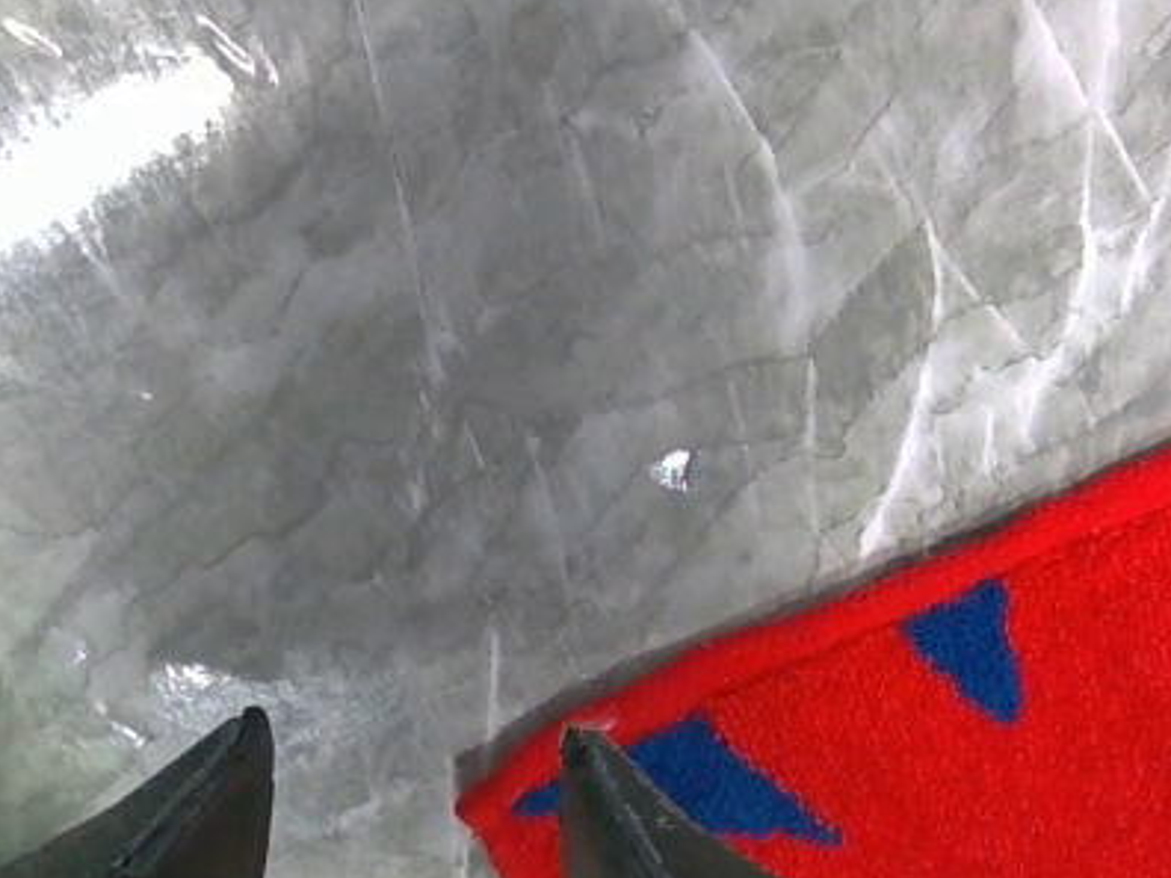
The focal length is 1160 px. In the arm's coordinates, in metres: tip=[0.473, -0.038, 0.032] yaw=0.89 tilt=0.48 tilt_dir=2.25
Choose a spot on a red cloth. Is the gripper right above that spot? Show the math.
Red cloth: pixel (1104, 737)
Where the gripper would land: (406, 684)
Gap right in the picture ≈ 0.111 m
Gap up in the picture ≈ -0.014 m
Picture right, in the arm's axes = (cos(yaw), sin(yaw)) = (cos(0.89), sin(0.89)) = (0.629, 0.777)
Picture up, in the arm's axes = (-sin(yaw), cos(yaw)) = (-0.777, 0.629)
Move = gap right × picture right + gap up × picture up = 0.111 × (0.629, 0.777) + (-0.014) × (-0.777, 0.629) = (0.081, 0.077) m
Goal = tip + move = (0.473, -0.038) + (0.081, 0.077) = (0.554, 0.039) m
Length of the move = √(0.081² + 0.077²) = 0.112 m
Lined up (within 0.02 m)? 0.112 ≥ 0.02, so no
